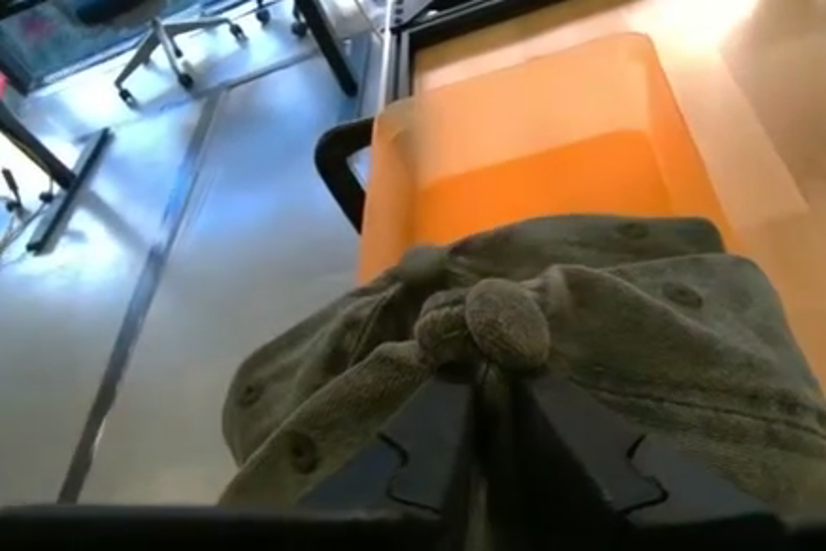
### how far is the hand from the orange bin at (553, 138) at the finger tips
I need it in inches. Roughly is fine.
14 in

